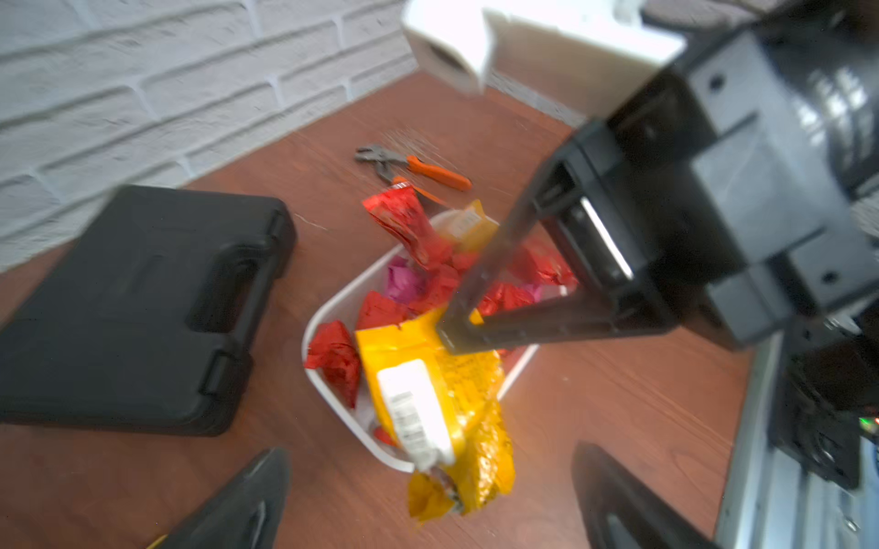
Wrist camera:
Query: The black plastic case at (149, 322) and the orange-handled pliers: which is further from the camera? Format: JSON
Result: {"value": "orange-handled pliers"}
